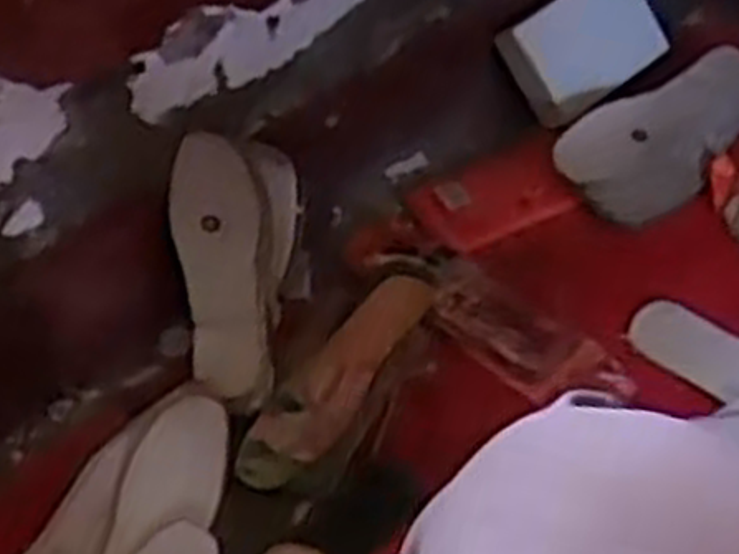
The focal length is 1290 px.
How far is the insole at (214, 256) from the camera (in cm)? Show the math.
Edges: (215, 134), (229, 408)
Actual size ≈ 21.6 cm
Size in the image = √((229 - 215)² + (408 - 134)²) = 274 px
Depth = focal length × actual size / size in the image = 1290 × 21.6 / 274 = 101.7 cm
